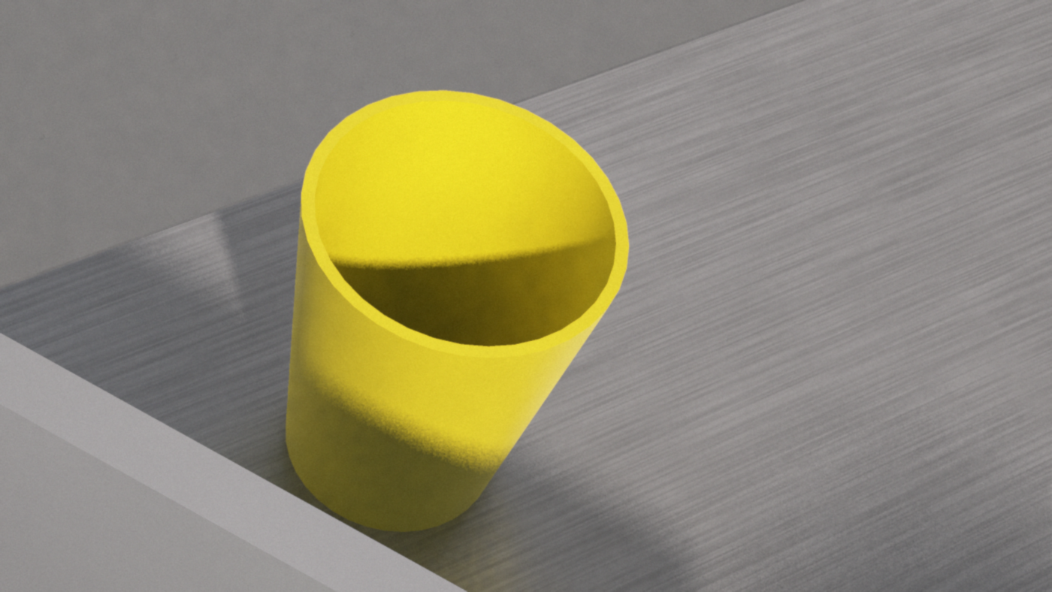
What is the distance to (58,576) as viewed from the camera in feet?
1.711

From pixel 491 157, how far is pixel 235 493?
0.197 meters

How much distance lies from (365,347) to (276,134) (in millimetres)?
1117

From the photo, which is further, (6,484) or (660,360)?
(660,360)

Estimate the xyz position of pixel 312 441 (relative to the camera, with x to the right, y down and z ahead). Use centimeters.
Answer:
(-5.0, 3.4, 67.9)

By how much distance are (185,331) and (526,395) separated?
4.39 inches

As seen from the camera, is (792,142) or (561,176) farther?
(792,142)

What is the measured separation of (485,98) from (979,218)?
194 millimetres

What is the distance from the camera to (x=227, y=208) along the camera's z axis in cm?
74.2

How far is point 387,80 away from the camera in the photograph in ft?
5.839

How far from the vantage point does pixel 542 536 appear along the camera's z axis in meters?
0.705

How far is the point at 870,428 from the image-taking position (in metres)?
0.748

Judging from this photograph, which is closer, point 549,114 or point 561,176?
point 561,176

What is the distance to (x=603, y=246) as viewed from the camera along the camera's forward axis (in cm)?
65.4

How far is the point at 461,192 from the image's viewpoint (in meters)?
0.681

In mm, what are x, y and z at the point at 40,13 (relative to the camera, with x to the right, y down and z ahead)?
(-294, -171, 1748)

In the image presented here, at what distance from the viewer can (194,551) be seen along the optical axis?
0.495m
